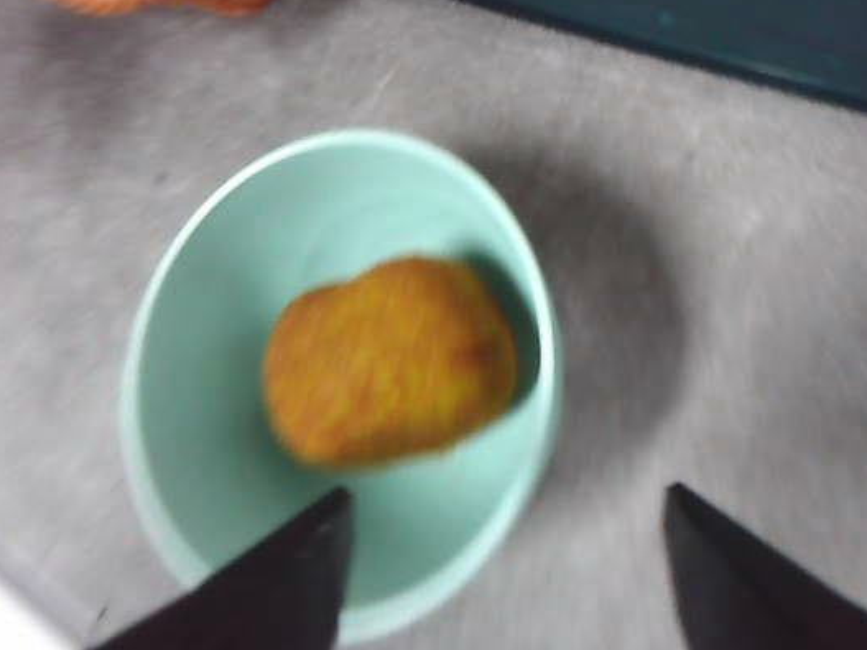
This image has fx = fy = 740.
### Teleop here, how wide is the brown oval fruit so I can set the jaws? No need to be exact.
2 inches

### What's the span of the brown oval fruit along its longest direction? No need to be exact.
3 inches

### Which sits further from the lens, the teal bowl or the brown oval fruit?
the teal bowl

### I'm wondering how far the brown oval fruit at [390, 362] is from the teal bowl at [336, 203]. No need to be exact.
2 inches

